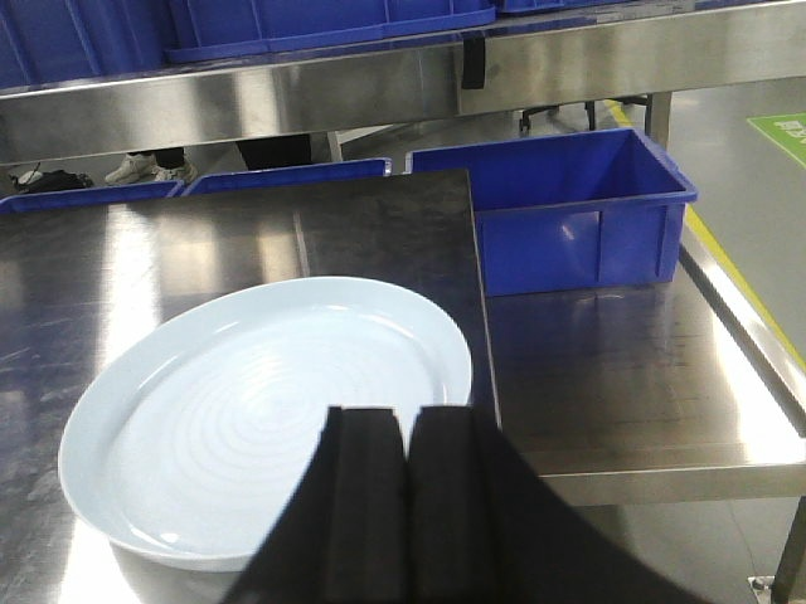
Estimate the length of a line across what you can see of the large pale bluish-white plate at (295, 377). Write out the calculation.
Physical size ~ 18.0 cm
Edges: (93, 525), (412, 292)
Size in the image = sqrt((412 - 93)**2 + (525 - 292)**2) = 395 px
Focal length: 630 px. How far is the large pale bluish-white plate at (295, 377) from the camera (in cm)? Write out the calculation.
Distance = focal length * physical size / size in the image = 630 * 18.0 / 395 = 28.7 cm
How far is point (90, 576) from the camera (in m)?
0.243
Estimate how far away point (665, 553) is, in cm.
108.6
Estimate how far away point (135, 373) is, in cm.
32.4
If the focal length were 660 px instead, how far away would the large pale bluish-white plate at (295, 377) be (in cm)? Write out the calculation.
Distance = focal length * physical size / size in the image = 660 * 18.0 / 395 = 30.1 cm
